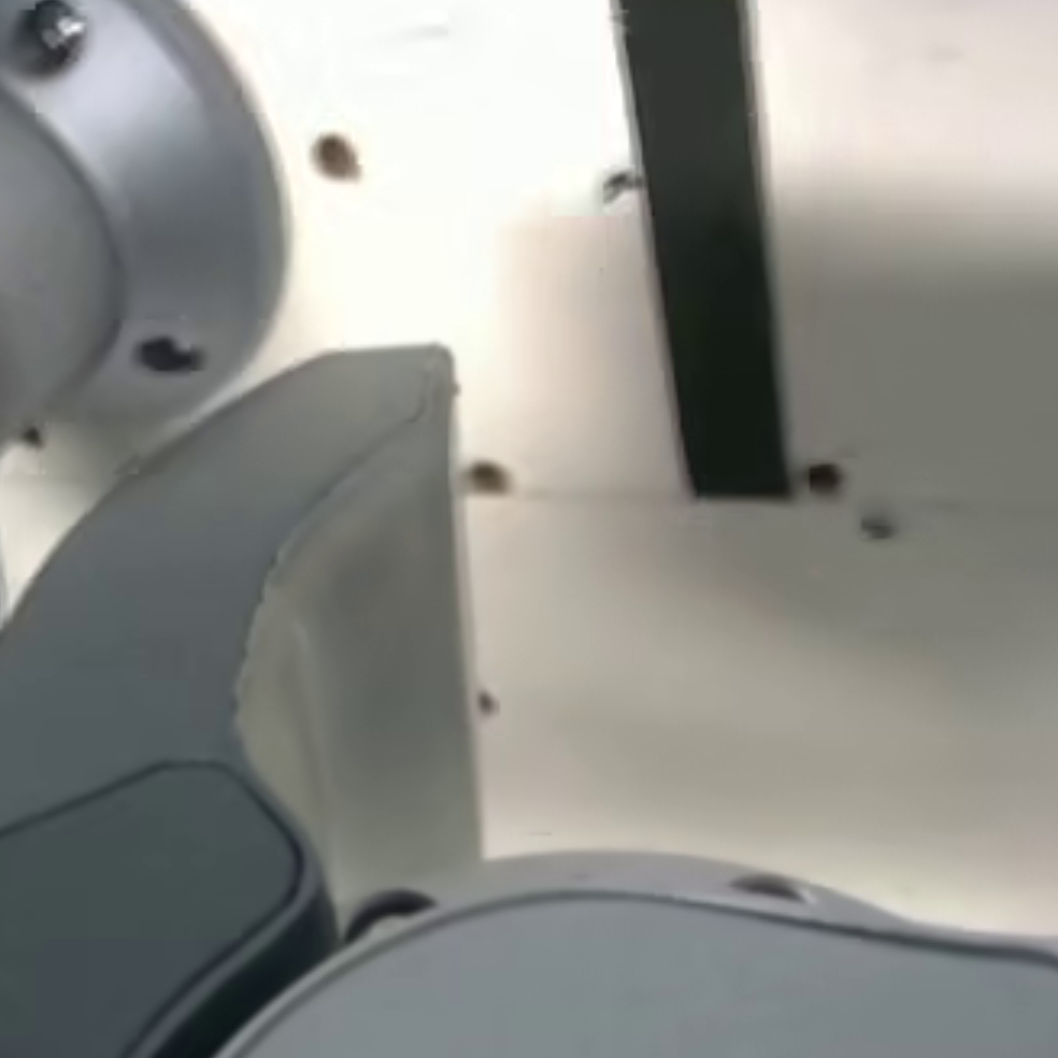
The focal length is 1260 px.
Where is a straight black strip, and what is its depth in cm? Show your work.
Position in the image: (682, 91)
Opposite edges: (630, 105), (755, 90)
Span in pixels = sqrt((755 - 630)^2 + (105 - 90)^2) = 126 px
Actual span ≈ 1.9 cm
Distance from the camera = focal length * actual span / span in pixels = 1260 * 1.9 / 126 = 19.0 cm
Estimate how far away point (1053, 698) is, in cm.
24.0
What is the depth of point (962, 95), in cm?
18.0
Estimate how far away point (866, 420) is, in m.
0.217
